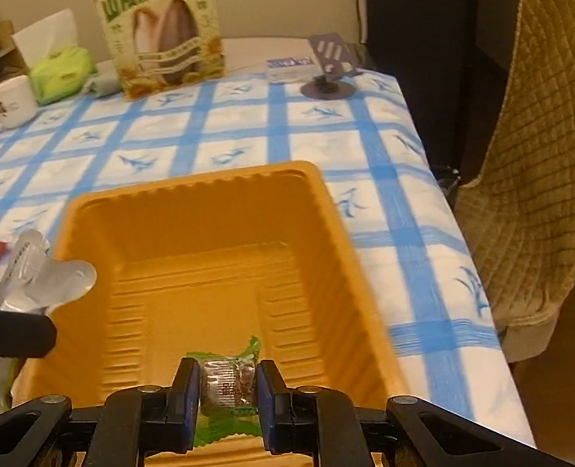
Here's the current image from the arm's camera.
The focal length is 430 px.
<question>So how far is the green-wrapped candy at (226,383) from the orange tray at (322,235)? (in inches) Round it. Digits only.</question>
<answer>8</answer>
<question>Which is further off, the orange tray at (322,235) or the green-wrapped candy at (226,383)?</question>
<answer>orange tray</answer>
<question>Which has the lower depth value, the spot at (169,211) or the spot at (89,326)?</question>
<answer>spot at (89,326)</answer>
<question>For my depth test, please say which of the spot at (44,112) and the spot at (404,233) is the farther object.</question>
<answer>spot at (44,112)</answer>
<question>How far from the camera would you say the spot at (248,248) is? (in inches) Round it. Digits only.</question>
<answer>15</answer>
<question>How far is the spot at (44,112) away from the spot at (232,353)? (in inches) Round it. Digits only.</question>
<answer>28</answer>
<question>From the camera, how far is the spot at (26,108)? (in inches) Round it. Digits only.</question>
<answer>27</answer>
